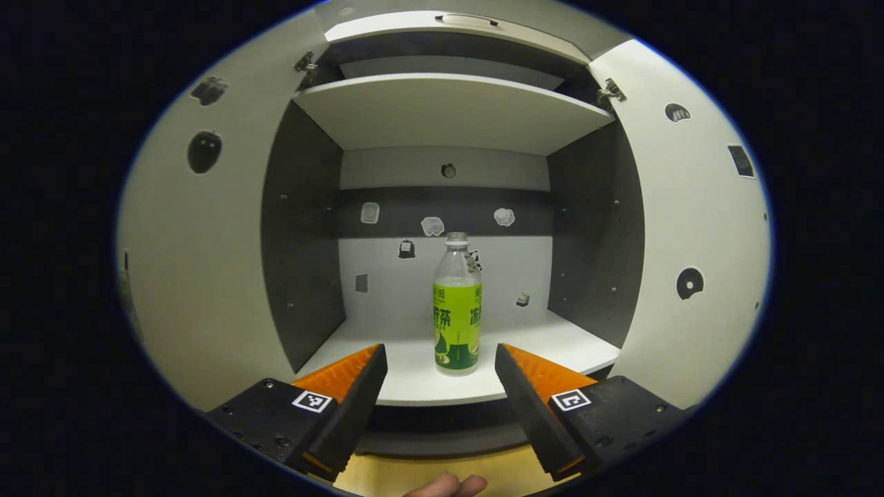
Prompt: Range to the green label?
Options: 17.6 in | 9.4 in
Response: 9.4 in

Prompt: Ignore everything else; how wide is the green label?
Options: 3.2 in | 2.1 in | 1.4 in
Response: 2.1 in

